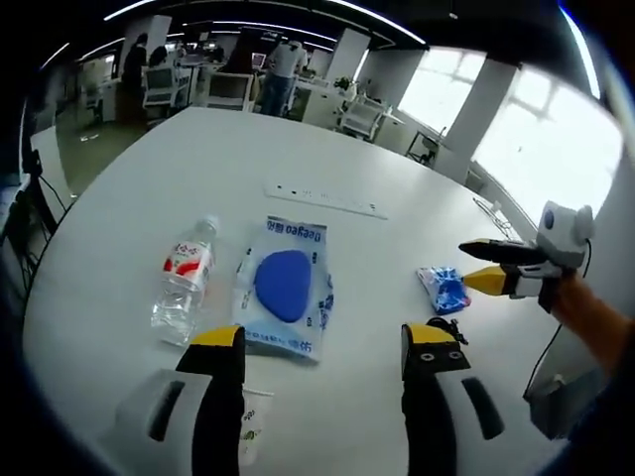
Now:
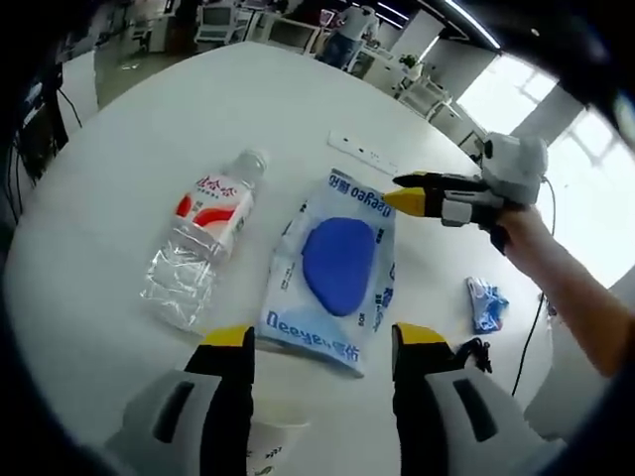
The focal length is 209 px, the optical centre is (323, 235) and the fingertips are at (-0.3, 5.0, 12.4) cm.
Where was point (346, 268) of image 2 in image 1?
[290, 286]
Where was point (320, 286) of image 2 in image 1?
[272, 303]
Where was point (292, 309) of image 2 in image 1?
[253, 321]
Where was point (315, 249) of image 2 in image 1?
[263, 278]
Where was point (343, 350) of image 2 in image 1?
[298, 345]
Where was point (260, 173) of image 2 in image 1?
[213, 233]
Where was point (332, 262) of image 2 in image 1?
[277, 284]
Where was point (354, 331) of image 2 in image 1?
[304, 331]
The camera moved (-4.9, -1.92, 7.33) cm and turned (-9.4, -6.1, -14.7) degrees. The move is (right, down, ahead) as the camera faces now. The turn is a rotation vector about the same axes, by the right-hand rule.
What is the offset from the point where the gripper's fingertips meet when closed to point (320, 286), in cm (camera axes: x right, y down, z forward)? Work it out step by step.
In image 1: (272, 303)
Lens distortion: too large to triangulate
Depth by eye ≈ 18.5 cm
Right of the camera = (x - centre x) · depth / focal length = (320 - 323) · 18.5 / 209 = -0.3 cm
Down from the camera = (y - centre y) · depth / focal length = (286 - 235) · 18.5 / 209 = 4.5 cm
Offset = (right, down, depth) - fingertips = (-0.3, 4.5, 18.5) - (-0.3, 5.0, 12.4) = (0.0, -0.5, 6.1) cm
Is that point where the fingertips would close? no
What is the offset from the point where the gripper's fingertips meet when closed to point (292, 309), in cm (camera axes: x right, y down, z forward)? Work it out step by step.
In image 1: (253, 321)
Lens distortion: too large to triangulate
Depth by eye ≈ 16.1 cm
Right of the camera ≈ -2.5 cm
Down from the camera ≈ 6.0 cm
Offset = (right, down, depth) - fingertips = (-2.5, 6.0, 16.1) - (-0.3, 5.0, 12.4) = (-2.2, 1.0, 3.7) cm
Is that point where the fingertips would close? no
